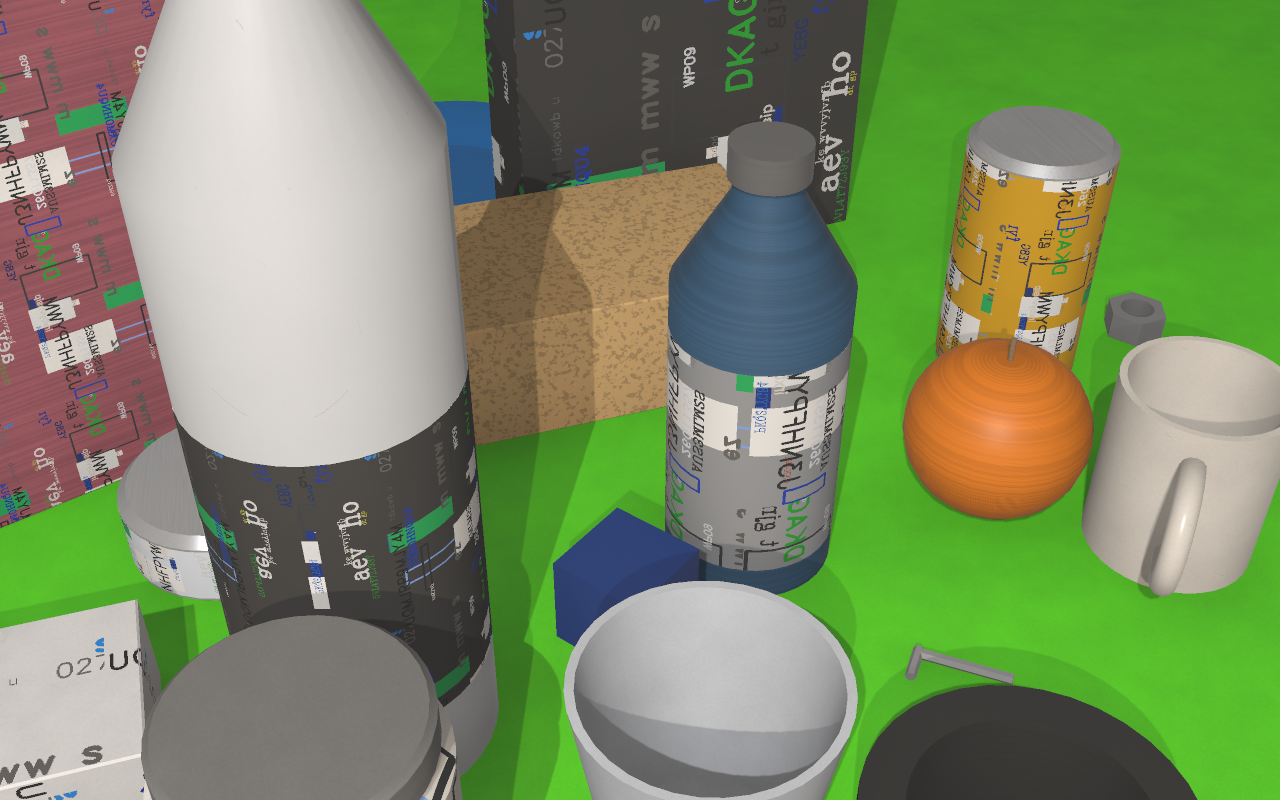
Question: Camera-wise, the can near (1028, 229) or the bottle near (758, 370), which is closer?
(A) the can (B) the bottle
Answer: B

Question: please estimate depth for the hex key near (954, 664)
(A) 20.7 centimetres (B) 86.3 centimetres (C) 53.6 centimetres (D) 33.3 centimetres
Answer: C

Question: Now find how far the mug near (1185, 464) is from the hex key near (954, 664).
(A) 6.6 centimetres (B) 11.4 centimetres
Answer: B

Question: does the camera sit more than 100 centimetres from pixel (552, 266)
(A) No (B) Yes
Answer: A

